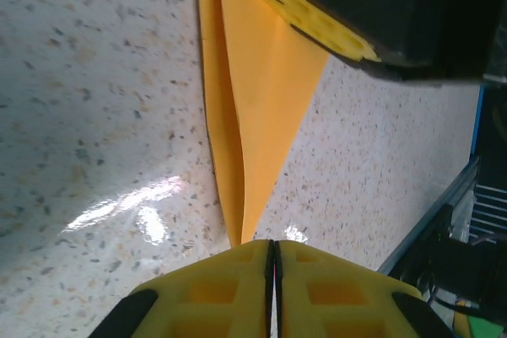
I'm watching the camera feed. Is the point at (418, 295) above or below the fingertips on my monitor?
below

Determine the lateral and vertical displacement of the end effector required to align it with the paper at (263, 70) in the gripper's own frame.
left 0.6 centimeters, up 3.2 centimeters

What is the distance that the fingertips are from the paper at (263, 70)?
8.3 centimeters

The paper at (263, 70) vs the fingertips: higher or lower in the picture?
higher

